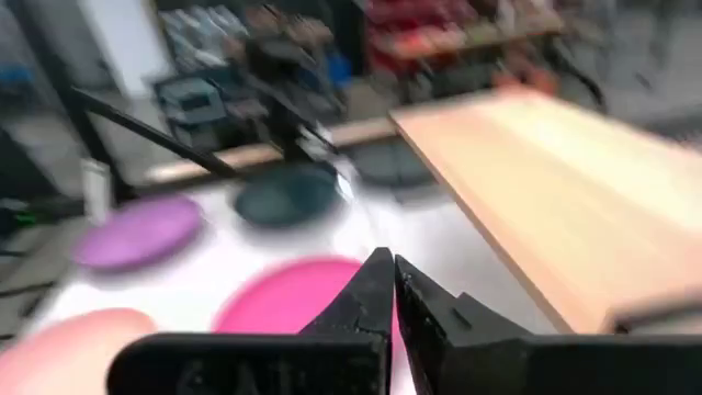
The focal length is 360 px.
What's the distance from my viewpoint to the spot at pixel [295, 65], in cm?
53.5 cm
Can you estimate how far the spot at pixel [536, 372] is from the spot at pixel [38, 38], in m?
0.786 m
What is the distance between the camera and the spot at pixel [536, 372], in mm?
36 mm
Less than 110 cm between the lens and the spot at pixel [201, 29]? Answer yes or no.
no
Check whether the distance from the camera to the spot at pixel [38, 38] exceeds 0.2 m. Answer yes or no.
yes
